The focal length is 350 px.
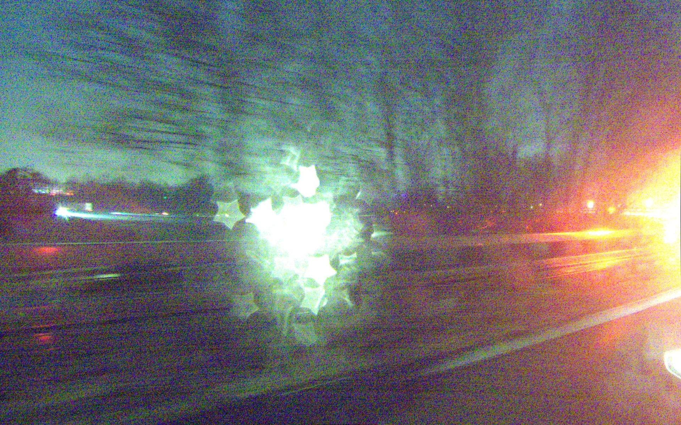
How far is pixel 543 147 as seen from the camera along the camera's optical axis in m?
14.2

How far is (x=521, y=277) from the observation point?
6.17 meters

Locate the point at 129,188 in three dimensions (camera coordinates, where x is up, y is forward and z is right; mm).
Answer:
(501, 6763, -4127)

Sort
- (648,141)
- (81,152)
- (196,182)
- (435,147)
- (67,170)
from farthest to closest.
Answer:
(648,141) → (435,147) → (196,182) → (67,170) → (81,152)

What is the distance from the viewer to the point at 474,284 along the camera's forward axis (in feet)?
17.7

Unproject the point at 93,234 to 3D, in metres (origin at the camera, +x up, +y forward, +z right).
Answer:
(-0.16, 3.01, -2.16)

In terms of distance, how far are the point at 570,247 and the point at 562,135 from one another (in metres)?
8.16

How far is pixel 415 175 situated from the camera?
1365cm

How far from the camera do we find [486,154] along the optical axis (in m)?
11.1

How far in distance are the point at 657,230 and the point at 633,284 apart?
4207mm

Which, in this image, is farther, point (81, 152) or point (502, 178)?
point (502, 178)

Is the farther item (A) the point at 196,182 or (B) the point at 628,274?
(A) the point at 196,182

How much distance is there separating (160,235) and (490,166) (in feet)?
42.3

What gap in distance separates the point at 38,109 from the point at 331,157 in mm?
5846

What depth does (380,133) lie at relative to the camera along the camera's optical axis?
9663mm

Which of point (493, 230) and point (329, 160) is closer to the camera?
point (493, 230)

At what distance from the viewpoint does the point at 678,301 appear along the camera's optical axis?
600 centimetres

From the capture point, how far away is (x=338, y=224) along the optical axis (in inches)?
546

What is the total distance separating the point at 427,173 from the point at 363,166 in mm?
2998

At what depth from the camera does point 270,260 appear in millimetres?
3732

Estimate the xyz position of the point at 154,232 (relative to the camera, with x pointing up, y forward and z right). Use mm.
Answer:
(-153, 3103, -1676)

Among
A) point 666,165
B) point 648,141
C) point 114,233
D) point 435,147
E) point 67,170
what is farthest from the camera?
point 666,165

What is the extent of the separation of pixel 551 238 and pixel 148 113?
831 cm
